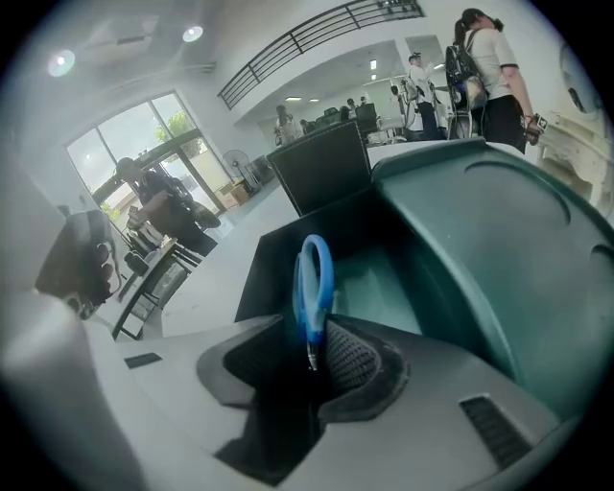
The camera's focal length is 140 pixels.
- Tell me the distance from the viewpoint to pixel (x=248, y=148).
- 451.2 centimeters.
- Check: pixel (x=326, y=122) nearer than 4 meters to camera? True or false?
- True.
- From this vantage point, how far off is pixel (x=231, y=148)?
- About 399.5 centimeters from the camera.
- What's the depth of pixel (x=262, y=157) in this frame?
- I'd estimate 430.9 centimeters.
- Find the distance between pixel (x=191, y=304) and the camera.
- The depth is 22.2 centimeters.
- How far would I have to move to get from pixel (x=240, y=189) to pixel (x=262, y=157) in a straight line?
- Somewhere around 144.7 centimeters.
